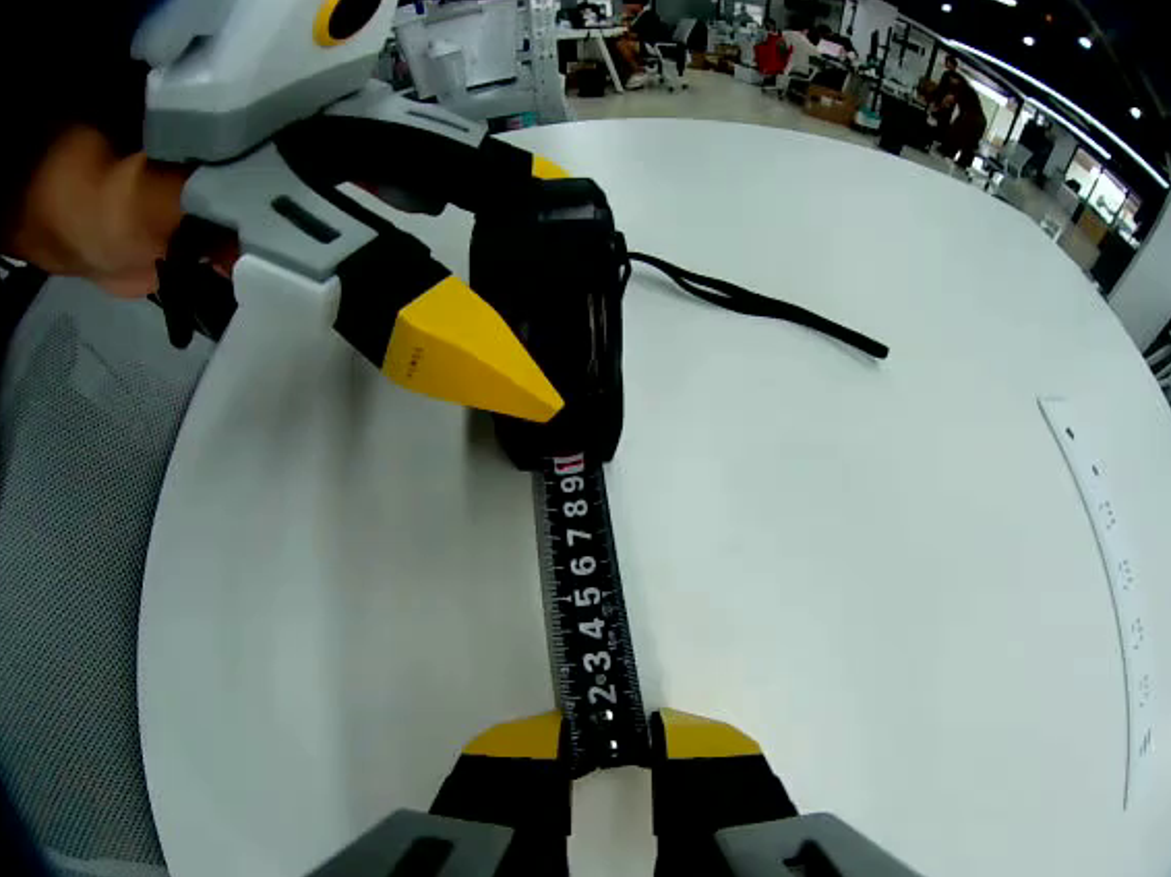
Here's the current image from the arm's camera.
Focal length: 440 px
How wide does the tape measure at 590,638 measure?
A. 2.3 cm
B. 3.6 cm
A
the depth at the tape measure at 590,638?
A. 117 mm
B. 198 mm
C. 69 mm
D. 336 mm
A
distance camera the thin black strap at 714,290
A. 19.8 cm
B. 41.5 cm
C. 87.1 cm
A
